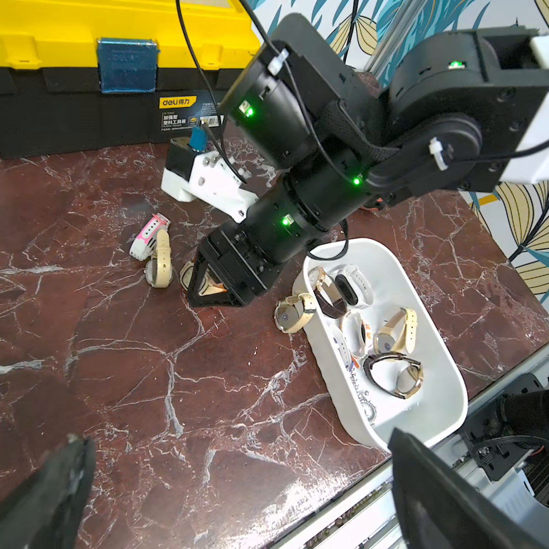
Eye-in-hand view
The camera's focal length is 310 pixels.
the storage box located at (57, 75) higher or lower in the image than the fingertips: higher
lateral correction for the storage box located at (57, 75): left
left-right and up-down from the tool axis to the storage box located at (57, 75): 20 cm to the left; 12 cm up
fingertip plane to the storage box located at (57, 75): 32 cm
